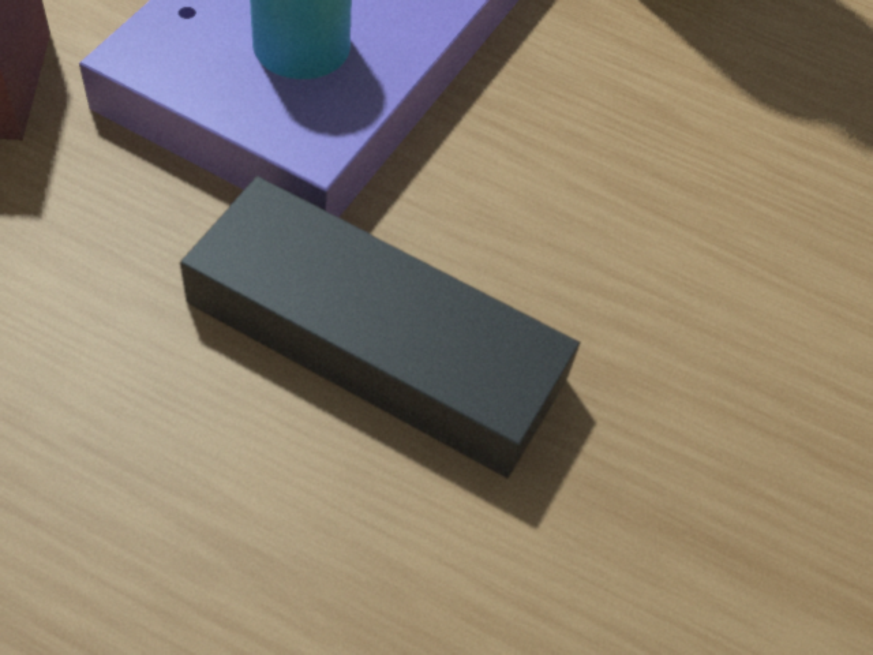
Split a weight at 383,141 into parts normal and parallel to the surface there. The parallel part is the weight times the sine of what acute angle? 90 degrees
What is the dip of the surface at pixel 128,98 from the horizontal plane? 90 degrees
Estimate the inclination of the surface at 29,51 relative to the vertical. 0 degrees
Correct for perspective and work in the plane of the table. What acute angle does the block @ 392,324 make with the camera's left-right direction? 30 degrees
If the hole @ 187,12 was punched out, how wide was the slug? 5 millimeters
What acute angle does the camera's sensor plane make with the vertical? 56 degrees
